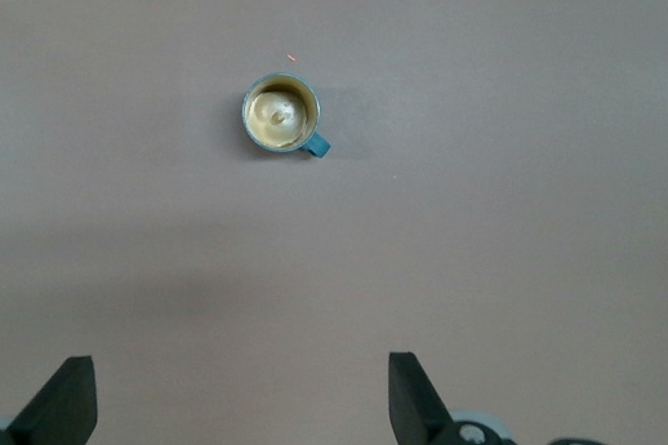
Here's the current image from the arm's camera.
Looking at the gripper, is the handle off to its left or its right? right
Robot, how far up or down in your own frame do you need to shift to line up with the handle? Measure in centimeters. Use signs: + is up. 5
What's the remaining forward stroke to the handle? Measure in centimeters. 42
